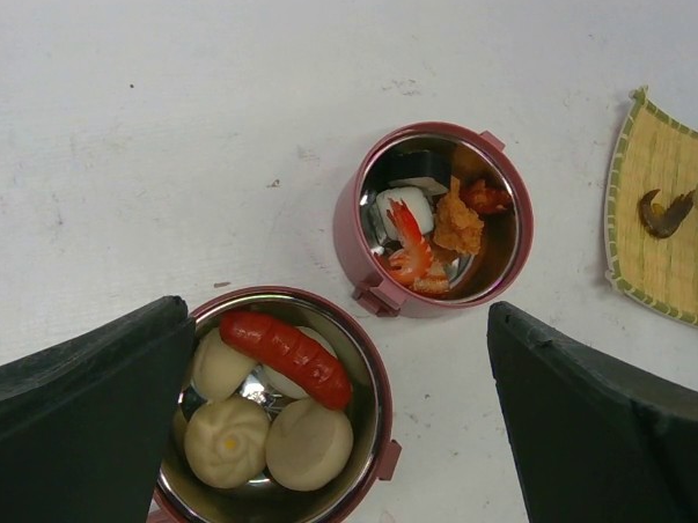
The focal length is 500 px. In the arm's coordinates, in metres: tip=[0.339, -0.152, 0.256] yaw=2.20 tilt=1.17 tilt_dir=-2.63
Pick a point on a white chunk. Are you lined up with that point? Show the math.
White chunk: pixel (279, 381)
Going straight down, the gripper lands at: (274, 349)
Gap right in the image: about 0.008 m
Gap up in the image: about -0.018 m
Image right, in the arm's axes = (cos(yaw), sin(yaw)) = (cos(2.20), sin(2.20)) = (-0.589, 0.808)
Image up, in the arm's axes = (-sin(yaw), cos(yaw)) = (-0.808, -0.589)
Move = gap right * image right + gap up * image up = 0.008 * (-0.589, 0.808) + (-0.018) * (-0.808, -0.589) = (0.010, 0.017) m
Goal = tip + move = (0.339, -0.152) + (0.010, 0.017) = (0.349, -0.135) m
Length of the move = sqrt(0.010^2 + 0.017^2) = 0.01972 m
Lined up (within 0.02 m)? 0.01972 < 0.02, so yes
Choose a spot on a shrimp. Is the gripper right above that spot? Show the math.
Shrimp: pixel (409, 262)
Going straight down, the gripper lands at: (274, 349)
Gap right in the image: about 0.107 m
Gap up in the image: about 0.073 m
Image right, in the arm's axes = (cos(yaw), sin(yaw)) = (cos(2.20), sin(2.20)) = (-0.589, 0.808)
Image up, in the arm's axes = (-sin(yaw), cos(yaw)) = (-0.808, -0.589)
Move = gap right * image right + gap up * image up = 0.107 * (-0.589, 0.808) + 0.073 * (-0.808, -0.589) = (-0.122, 0.043) m
Goal = tip + move = (0.339, -0.152) + (-0.122, 0.043) = (0.217, -0.109) m
Length of the move = sqrt((-0.122)^2 + 0.043^2) = 0.129 m
Lined up (within 0.02 m)? 0.129 >= 0.02, so no
